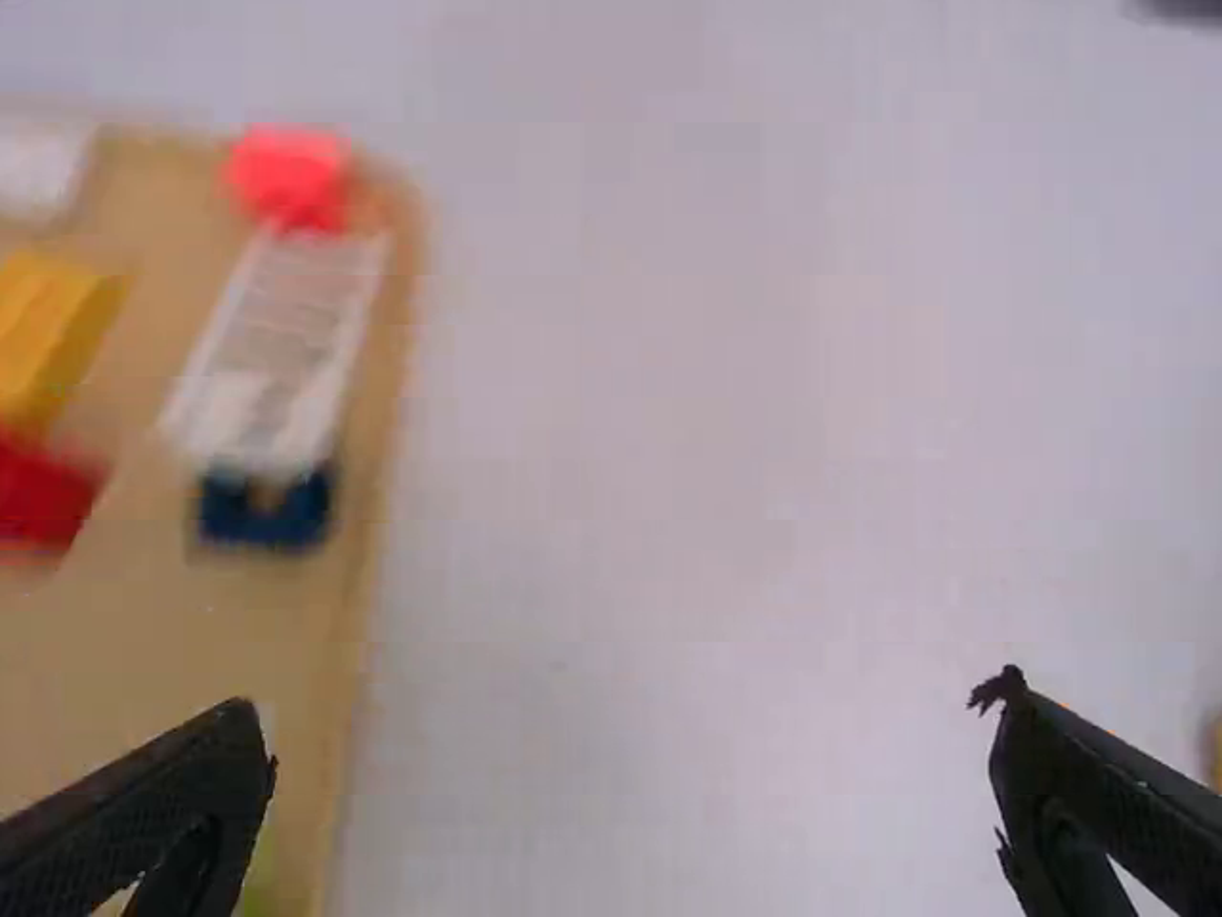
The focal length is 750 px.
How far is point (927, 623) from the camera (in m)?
0.271
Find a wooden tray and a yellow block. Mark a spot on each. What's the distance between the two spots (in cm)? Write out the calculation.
Wooden tray: pixel (358, 629), depth ≈ 24.3 cm
Yellow block: pixel (52, 339), depth ≈ 23.3 cm
Difference across the image ≈ 13.3 cm
Depth difference = 24.3 − 23.3 = 1.0 cm
Straight-line distance = √(difference across the image² + depth difference²) = √(13.3² + 1.0²) = 13.3 cm
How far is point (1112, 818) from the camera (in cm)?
7.2
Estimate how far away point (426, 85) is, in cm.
30.1
